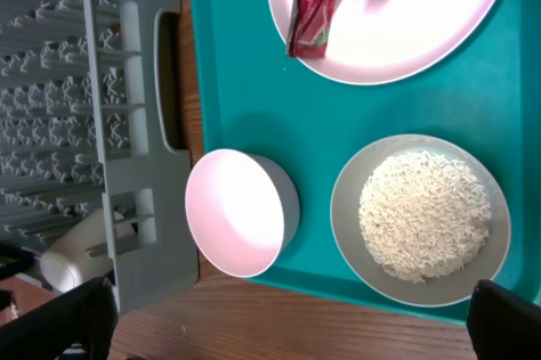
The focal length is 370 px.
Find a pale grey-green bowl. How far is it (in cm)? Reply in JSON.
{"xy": [446, 289], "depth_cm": 26.3}
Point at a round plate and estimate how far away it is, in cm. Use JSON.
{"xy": [401, 29], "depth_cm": 27.7}
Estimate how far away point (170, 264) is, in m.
0.412
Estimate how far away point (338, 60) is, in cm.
30.5
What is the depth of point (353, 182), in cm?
29.3
